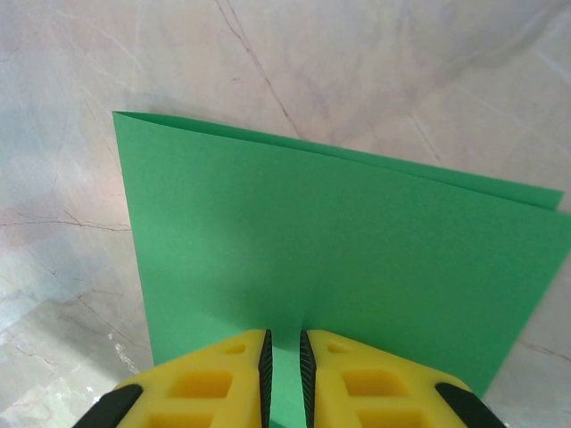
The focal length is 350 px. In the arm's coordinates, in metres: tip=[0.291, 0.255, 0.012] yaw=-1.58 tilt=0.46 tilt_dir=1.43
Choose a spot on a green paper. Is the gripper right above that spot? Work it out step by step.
Green paper: at (277, 235)
Spot straight below the gripper: (290, 342)
Error right in the image ≈ -0.002 m
Error up in the image ≈ 0.032 m
Image right, in the arm's axes = (cos(yaw), sin(yaw)) = (cos(-1.58), sin(-1.58)) = (-0.009, -1.000)
Image up, in the arm's axes = (-sin(yaw), cos(yaw)) = (1.000, -0.009)
Move = error right · image right + error up · image up = -0.002 · (-0.009, -1.000) + 0.032 · (1.000, -0.009) = (0.032, 0.002) m
Target = tip + move = (0.291, 0.255) + (0.032, 0.002) = (0.323, 0.257) m
Distance to move = √(0.032² + 0.002²) = 0.032 m
Lined up (within 0.02 m)? 0.032 ≥ 0.02, so no
